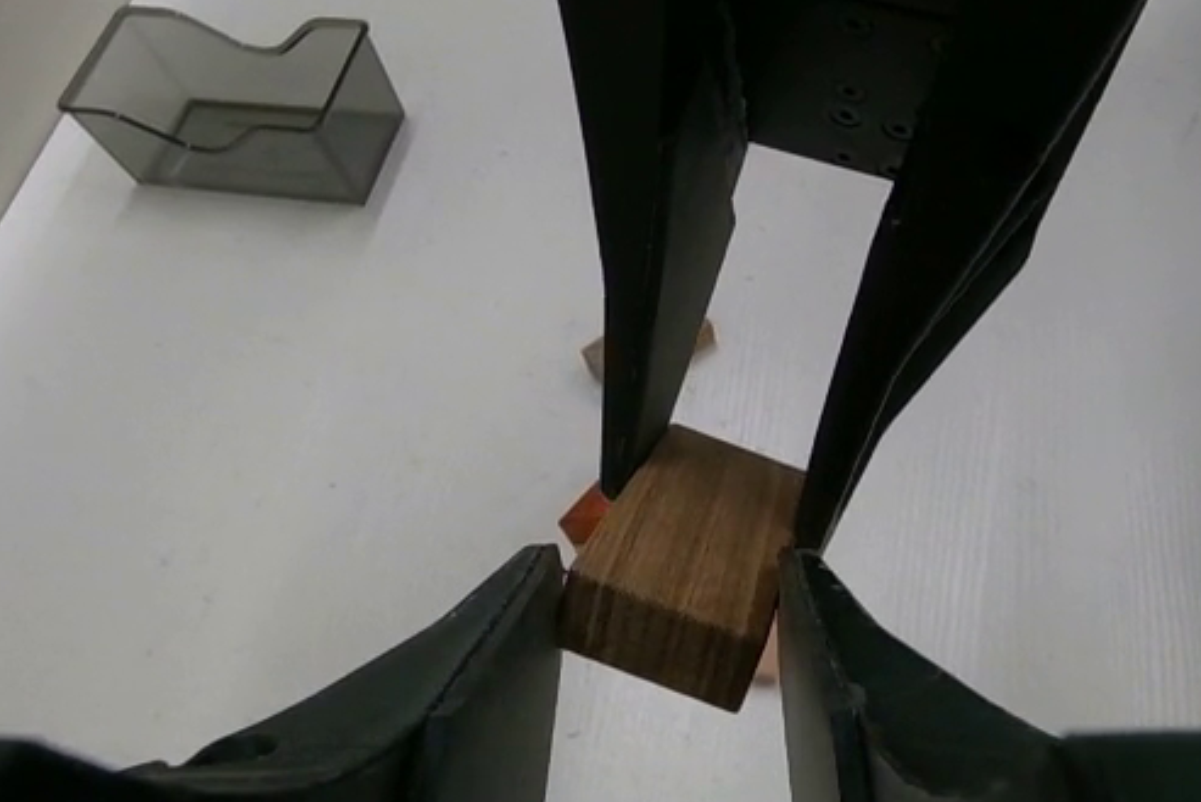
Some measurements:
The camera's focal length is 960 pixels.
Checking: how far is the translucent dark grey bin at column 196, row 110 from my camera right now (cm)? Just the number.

58.4

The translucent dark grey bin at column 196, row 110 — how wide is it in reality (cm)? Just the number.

8.9

